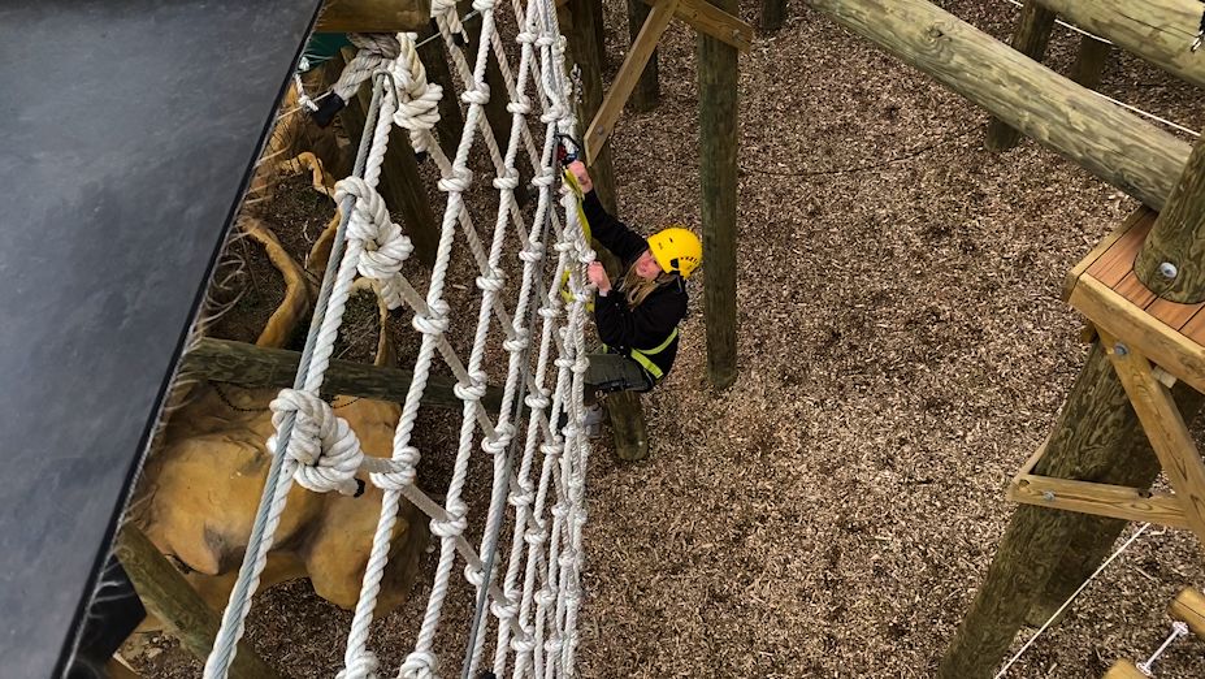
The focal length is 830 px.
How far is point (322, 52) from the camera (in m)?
2.160
